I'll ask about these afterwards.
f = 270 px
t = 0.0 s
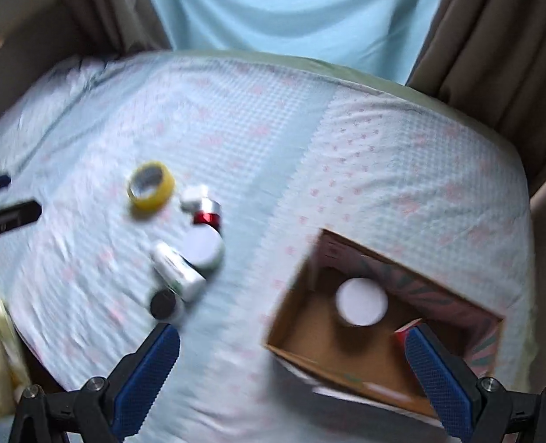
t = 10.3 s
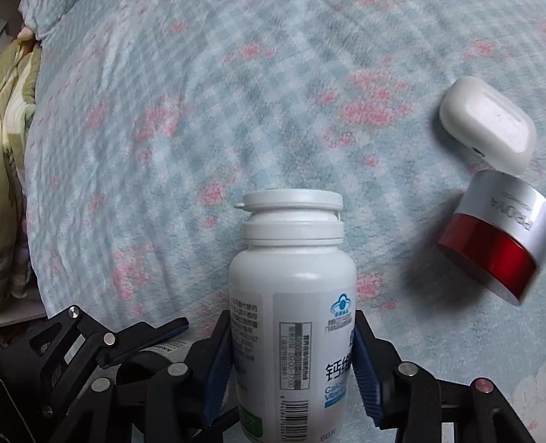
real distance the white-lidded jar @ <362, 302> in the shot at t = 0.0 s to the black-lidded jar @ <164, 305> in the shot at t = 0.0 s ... 28.7 cm
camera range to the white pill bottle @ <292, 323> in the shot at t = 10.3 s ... 7.6 cm
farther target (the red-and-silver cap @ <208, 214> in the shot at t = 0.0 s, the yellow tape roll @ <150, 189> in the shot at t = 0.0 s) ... The yellow tape roll
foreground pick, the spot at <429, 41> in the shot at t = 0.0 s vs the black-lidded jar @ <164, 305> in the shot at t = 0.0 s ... The black-lidded jar @ <164, 305> in the shot at t = 0.0 s
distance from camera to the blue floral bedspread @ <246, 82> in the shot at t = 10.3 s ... 15.5 cm
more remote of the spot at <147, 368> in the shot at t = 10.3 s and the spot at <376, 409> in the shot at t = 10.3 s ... The spot at <147, 368> in the shot at t = 10.3 s
